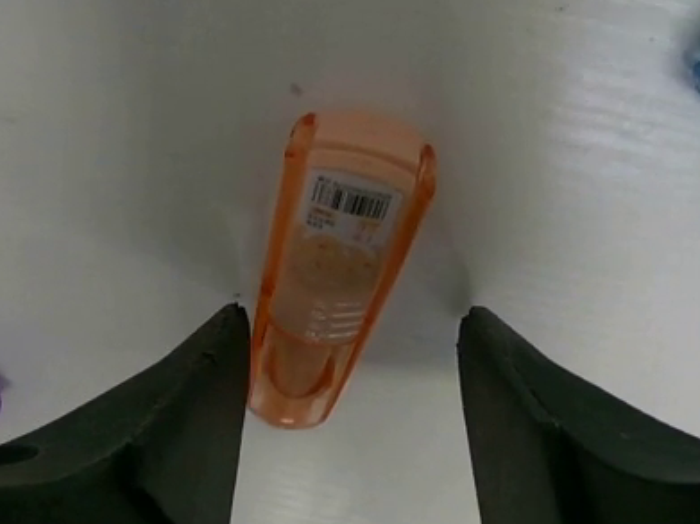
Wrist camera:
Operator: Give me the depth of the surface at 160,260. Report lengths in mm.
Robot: 151 mm
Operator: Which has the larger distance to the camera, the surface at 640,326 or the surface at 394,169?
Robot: the surface at 640,326
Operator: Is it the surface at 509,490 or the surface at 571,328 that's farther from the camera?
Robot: the surface at 571,328
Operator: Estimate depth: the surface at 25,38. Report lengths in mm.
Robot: 119 mm
